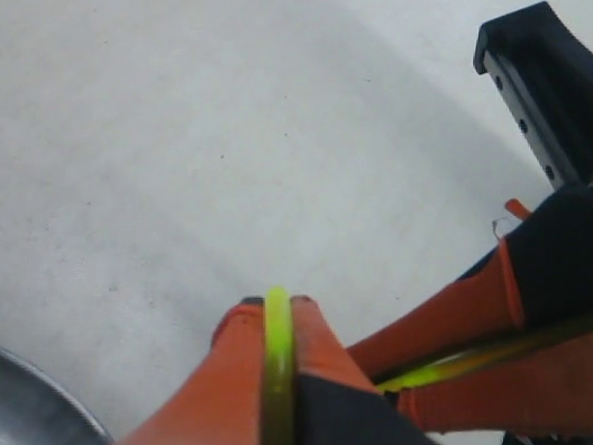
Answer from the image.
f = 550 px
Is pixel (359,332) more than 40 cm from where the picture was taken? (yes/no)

no

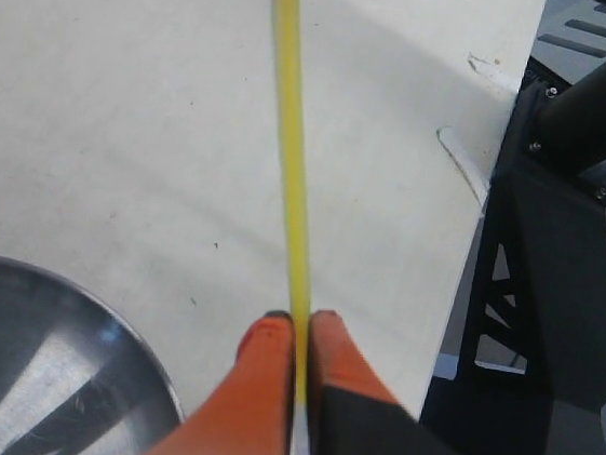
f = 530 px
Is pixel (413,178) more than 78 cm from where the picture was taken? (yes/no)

no

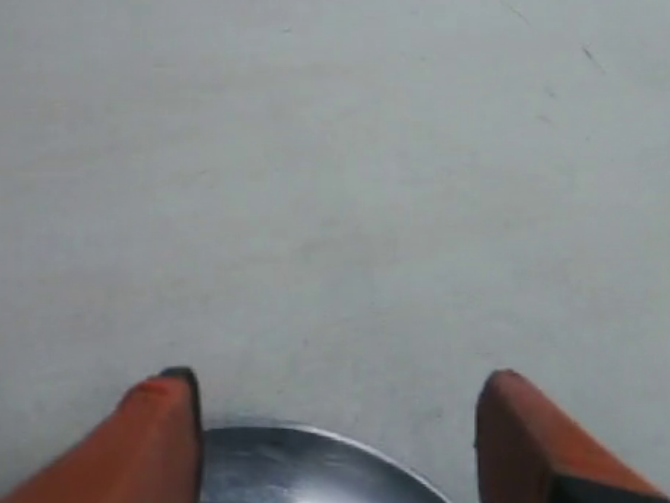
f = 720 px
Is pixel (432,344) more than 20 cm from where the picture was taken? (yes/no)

yes

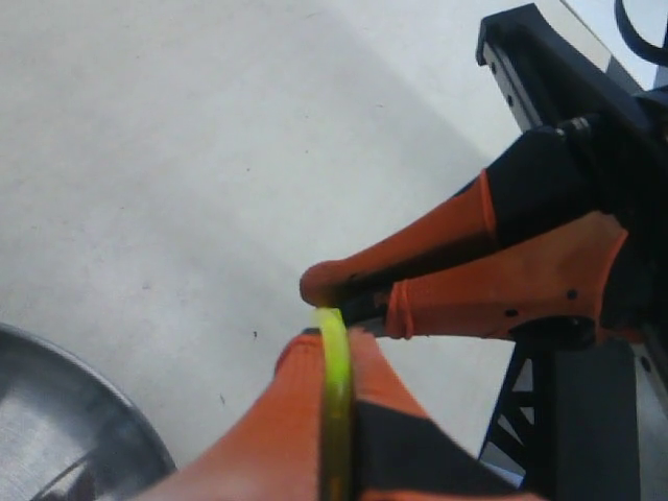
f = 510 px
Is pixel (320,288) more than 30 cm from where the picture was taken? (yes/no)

no

